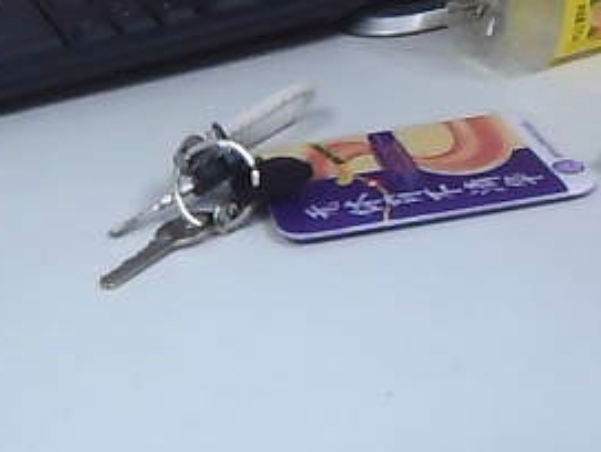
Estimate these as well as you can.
### camera to the spot at [566, 87] distance pls
Answer in cm.
43.2 cm.

### Range to the spot at [238, 23]? Answer in cm.
47.9 cm.

### how far away is the spot at [96, 379] from the camera in this shot
Answer in cm.
28.3 cm.

### how far away is the spot at [406, 180] from the camera in this shot
Answer in cm.
36.2 cm.

### The spot at [32, 264] vs the spot at [143, 351]: is the first one nearer the camera?
No.

